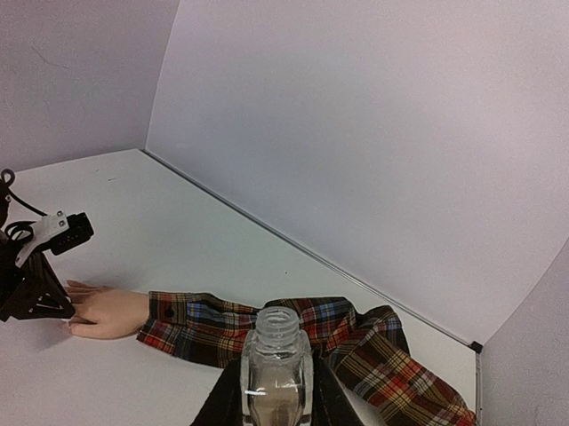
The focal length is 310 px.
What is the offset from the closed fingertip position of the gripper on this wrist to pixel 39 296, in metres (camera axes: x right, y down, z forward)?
(-0.259, 0.039, 0.158)

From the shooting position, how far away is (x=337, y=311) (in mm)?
460

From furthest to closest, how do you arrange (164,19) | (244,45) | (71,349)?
(164,19) > (244,45) > (71,349)

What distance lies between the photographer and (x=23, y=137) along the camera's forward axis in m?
0.566

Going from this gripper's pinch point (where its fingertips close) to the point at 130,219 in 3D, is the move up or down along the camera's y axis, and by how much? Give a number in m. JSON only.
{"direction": "up", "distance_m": 0.038}

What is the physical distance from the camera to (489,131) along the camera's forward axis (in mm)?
485

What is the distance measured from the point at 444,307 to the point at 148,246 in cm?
65.4

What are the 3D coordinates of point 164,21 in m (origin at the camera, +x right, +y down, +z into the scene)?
(-0.344, -0.582, 0.760)

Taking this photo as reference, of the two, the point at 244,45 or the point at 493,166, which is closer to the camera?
the point at 493,166

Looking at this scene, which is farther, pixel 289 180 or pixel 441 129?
pixel 289 180

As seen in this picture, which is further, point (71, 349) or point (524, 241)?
point (524, 241)

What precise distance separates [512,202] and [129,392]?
2.361 feet

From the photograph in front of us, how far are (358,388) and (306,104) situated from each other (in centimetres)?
57.3

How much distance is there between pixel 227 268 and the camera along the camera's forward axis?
0.566 meters

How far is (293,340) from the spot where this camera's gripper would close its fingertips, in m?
0.017

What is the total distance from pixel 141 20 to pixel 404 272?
96.1 centimetres

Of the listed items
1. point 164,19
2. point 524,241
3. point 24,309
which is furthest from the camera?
point 164,19

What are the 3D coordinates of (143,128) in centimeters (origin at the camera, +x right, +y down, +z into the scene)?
(-44.8, -28.4, 92.6)

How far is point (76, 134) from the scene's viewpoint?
2.324ft

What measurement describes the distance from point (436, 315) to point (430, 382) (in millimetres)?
333

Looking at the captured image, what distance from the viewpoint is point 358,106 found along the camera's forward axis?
1.987ft

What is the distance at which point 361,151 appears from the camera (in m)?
0.629

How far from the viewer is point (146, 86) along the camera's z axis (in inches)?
33.22

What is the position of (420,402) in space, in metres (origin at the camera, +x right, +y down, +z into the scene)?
(0.185, 0.247, 0.318)

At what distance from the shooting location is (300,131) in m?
0.686

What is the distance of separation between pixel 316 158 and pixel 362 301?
33.1cm

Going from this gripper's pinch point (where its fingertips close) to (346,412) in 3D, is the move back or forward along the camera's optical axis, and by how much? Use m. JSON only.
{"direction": "back", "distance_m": 0.032}
